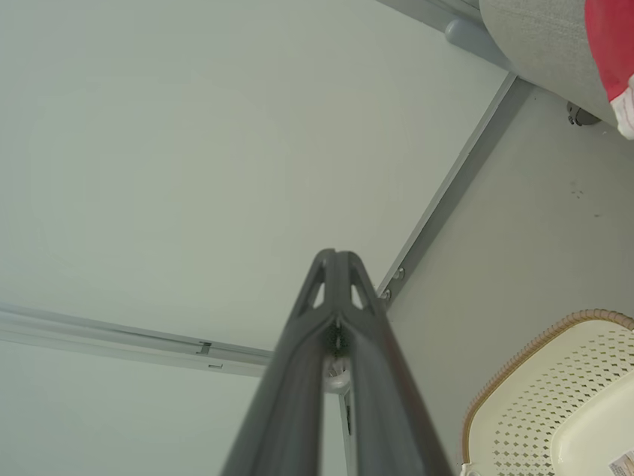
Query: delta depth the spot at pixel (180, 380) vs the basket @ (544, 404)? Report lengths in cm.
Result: 49.7
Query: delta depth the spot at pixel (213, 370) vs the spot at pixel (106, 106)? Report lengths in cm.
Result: 30.6
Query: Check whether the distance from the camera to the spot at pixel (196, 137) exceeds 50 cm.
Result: Yep.
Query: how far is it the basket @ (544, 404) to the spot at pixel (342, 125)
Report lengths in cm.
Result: 62.5
